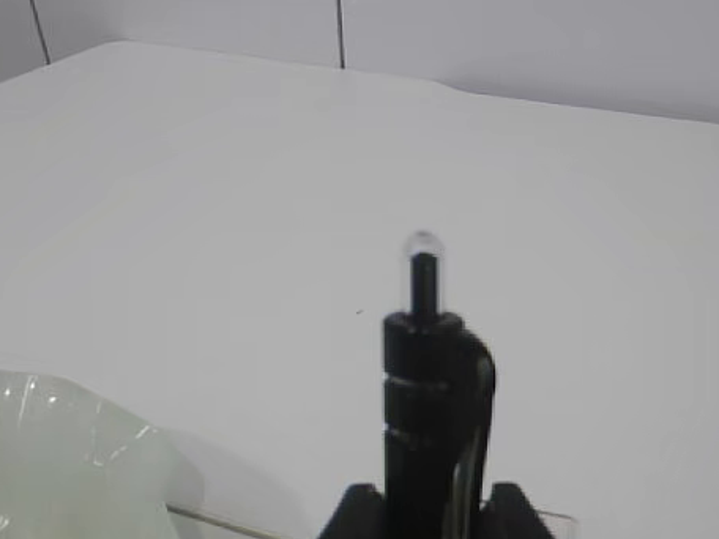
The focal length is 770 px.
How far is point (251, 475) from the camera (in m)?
0.354
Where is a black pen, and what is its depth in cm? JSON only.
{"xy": [429, 424], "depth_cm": 10.5}
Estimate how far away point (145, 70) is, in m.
0.838
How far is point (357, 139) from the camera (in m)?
0.687
